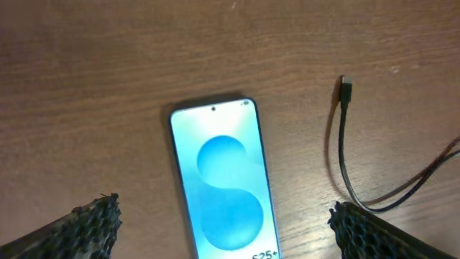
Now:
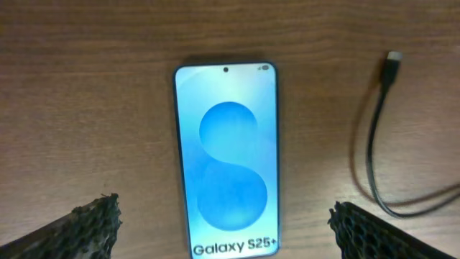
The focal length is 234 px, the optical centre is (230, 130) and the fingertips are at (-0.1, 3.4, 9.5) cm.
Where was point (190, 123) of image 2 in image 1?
[189, 159]
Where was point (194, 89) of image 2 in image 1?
[188, 129]
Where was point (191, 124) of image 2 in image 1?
[189, 160]
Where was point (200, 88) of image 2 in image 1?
[194, 127]
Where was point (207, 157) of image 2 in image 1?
[207, 186]
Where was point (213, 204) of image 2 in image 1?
[217, 228]
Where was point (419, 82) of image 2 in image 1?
[369, 98]
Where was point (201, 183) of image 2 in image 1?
[204, 212]
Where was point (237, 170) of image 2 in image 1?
[234, 194]
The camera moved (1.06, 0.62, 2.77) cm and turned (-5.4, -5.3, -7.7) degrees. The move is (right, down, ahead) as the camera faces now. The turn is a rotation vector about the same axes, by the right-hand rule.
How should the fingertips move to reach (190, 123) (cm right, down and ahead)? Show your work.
Match in image 1: (189, 159)
Lens distortion: small
With the camera's turn undone = (189, 159) rotated by (5.4, 5.3, 7.7) degrees = (209, 132)
Shift in x = 209 - 190 = 19 px
Pixels from centre = 209 - 230 = -21 px
Depth = (focal length · move right - pixels from centre · move ahead) / shift = (234 · 1.06 - (-21) · 2.77) / 19 = (248.04 - (-58.17)) / 19 = 306.21 / 19 = 16.1 cm
Right of the camera = (x - centre x) · depth / focal length = (190 - 230) · 16.1 / 234 = -2.8 cm
Down from the camera = (y - centre y) · depth / focal length = (123 - 130) · 16.1 / 234 = -0.5 cm
Offset = (right, down, depth) - fingertips = (-2.8, -0.5, 16.1) - (-0.1, 3.4, 9.5) = (-2.7, -3.9, 6.6) cm
Would the fingertips close on that exact spot? no
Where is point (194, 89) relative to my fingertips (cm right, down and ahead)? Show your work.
Match in image 1: (188, 129)
Lens distortion: small
With the camera's turn undone = (188, 129) rotated by (5.4, 5.3, 7.7) degrees = (212, 103)
Shift in x = 212 - 194 = 18 px
Pixels from centre = 212 - 230 = -18 px
Depth = (focal length · move right - pixels from centre · move ahead) / shift = (234 · 1.06 - (-18) · 2.77) / 18 = (248.04 - (-49.86)) / 18 = 297.9 / 18 = 16.5 cm
Right of the camera = (x - centre x) · depth / focal length = (194 - 230) · 16.5 / 234 = -2.5 cm
Down from the camera = (y - centre y) · depth / focal length = (89 - 130) · 16.5 / 234 = -2.9 cm
Offset = (right, down, depth) - fingertips = (-2.5, -2.9, 16.5) - (-0.1, 3.4, 9.5) = (-2.4, -6.3, 7.0) cm
Would the fingertips close on that exact spot? no
